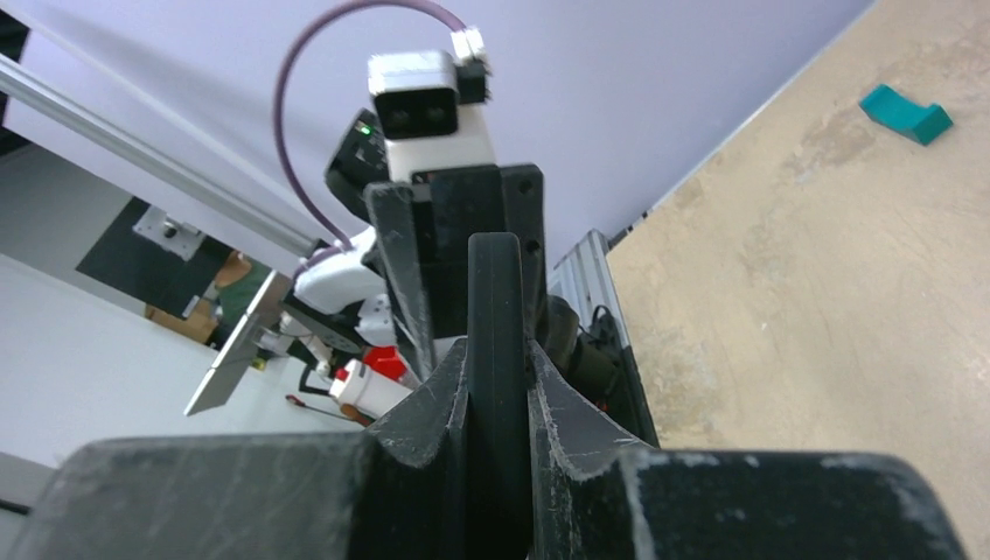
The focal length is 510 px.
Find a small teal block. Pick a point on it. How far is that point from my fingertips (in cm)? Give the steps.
Where the fingertips would meet: at (497, 376), depth ≈ 14.8 cm
Small teal block: at (915, 121), depth ≈ 41.4 cm
Forward = object depth - fingertip depth = 41.4 - 14.8 = 26.6 cm
Right of the fingertips ≈ 34.3 cm
Down from the fingertips ≈ -16.3 cm
Total distance = sqrt(forward^2 + right^2 + down^2) = sqrt(26.6^2 + 34.3^2 + (-16.3)^2) = 46.4 cm
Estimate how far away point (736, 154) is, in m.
0.63
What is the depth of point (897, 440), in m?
0.33
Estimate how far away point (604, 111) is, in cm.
70.1
